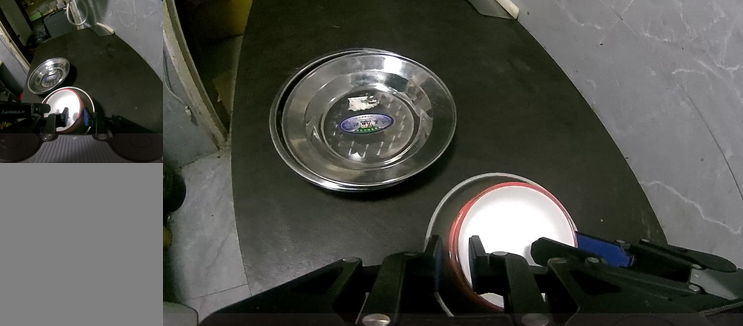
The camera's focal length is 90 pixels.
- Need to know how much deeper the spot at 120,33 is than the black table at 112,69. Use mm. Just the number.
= 97
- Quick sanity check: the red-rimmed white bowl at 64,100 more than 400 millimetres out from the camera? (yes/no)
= no
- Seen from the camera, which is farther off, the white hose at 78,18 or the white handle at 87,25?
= white hose
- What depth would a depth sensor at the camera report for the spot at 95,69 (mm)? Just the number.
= 300
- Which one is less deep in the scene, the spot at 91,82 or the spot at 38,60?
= spot at 91,82
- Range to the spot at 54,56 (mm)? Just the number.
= 426
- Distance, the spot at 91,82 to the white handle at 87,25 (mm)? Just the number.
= 498
